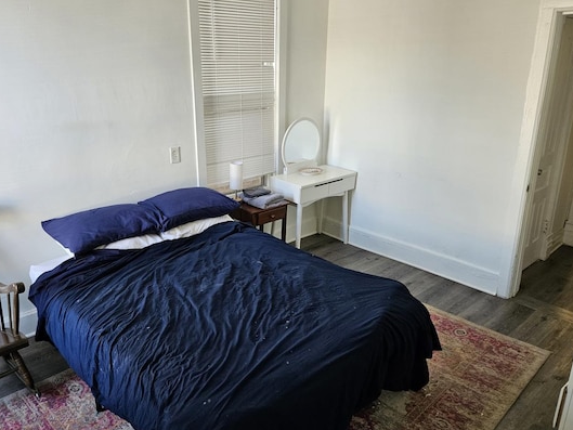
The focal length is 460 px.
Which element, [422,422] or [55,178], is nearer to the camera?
[422,422]

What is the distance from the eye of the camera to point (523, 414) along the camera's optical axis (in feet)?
7.96

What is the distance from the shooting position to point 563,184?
4.20 m

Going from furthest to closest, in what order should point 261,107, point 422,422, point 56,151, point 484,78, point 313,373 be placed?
point 261,107 → point 484,78 → point 56,151 → point 422,422 → point 313,373

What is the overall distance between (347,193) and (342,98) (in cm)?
89

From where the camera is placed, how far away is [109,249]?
8.84 feet

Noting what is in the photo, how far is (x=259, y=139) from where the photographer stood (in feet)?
13.1

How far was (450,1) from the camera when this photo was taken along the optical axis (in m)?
3.39

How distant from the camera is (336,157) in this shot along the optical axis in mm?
4468

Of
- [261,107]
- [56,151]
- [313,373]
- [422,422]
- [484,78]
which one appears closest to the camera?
[313,373]

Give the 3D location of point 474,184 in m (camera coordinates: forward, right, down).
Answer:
(3.55, 1.43, -0.23)

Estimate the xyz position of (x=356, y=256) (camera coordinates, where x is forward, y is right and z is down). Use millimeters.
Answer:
(4261, 645, 378)

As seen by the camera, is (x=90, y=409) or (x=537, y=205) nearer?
(x=90, y=409)

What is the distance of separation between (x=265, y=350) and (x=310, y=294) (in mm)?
518

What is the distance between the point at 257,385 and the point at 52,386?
4.75 ft

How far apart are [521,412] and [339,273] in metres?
1.15

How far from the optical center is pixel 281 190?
3998 mm

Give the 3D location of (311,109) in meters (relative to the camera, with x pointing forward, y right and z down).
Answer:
(4.32, 0.23, -0.99)

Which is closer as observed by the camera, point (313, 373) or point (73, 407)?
point (313, 373)

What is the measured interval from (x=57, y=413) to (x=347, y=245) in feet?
9.48

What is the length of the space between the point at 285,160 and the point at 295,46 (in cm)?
101

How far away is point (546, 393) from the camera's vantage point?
257 centimetres

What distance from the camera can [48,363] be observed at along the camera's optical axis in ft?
8.86
